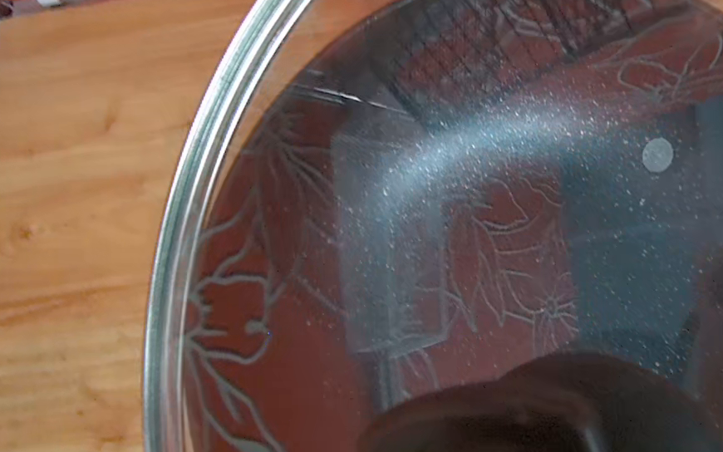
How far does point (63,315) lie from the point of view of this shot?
Estimated at 17.5 inches.
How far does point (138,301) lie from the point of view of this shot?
Estimated at 16.7 inches.
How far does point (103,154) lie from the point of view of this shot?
Estimated at 18.1 inches.
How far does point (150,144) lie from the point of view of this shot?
Estimated at 17.6 inches.
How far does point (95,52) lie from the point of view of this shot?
Estimated at 18.9 inches.
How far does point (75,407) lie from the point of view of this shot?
Estimated at 16.8 inches.
